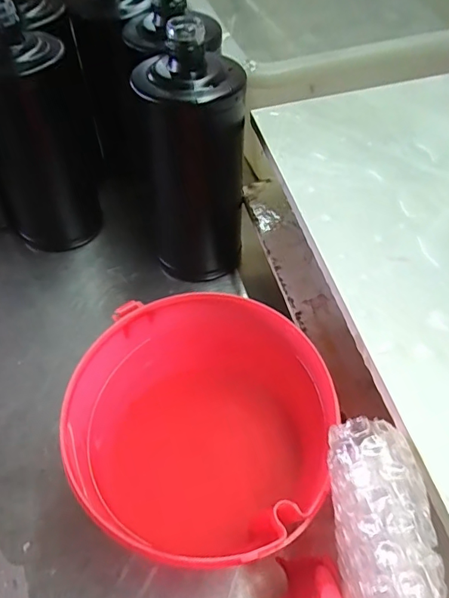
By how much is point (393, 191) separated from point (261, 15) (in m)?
0.599

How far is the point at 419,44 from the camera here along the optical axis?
16.47 inches

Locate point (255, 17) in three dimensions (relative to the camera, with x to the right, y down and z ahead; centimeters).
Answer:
(5.0, -44.8, 75.0)

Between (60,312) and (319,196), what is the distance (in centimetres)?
24.0

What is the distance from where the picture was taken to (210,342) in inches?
12.16

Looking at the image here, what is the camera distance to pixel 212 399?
31.9 centimetres

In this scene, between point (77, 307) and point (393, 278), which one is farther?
point (77, 307)

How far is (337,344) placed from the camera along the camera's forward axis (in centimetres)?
31.0

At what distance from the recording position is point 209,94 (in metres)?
0.312

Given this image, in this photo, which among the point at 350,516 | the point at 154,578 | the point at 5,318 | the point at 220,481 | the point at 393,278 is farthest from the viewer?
the point at 5,318

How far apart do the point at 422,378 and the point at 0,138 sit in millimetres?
430

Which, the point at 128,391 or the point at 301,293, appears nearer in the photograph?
the point at 128,391

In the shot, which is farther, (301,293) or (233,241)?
(233,241)

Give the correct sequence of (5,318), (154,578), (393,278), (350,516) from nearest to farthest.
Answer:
(350,516), (393,278), (154,578), (5,318)

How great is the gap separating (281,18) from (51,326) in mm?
663

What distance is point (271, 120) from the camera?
1.151 ft

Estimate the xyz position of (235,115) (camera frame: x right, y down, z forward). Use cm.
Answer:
(0.8, -13.2, 33.9)

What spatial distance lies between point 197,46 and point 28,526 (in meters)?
0.330

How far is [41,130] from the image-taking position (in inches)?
17.43

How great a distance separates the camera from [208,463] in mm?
320

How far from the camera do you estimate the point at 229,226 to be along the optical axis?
1.403ft

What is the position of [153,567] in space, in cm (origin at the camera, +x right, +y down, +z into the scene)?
(-4.3, 16.4, 28.8)

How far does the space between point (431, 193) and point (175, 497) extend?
10.12 inches
